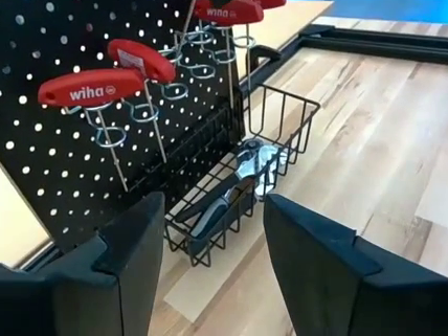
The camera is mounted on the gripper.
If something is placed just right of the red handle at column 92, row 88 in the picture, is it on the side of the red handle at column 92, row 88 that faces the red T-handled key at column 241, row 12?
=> yes
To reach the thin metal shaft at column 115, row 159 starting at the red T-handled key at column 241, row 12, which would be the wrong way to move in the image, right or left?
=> right
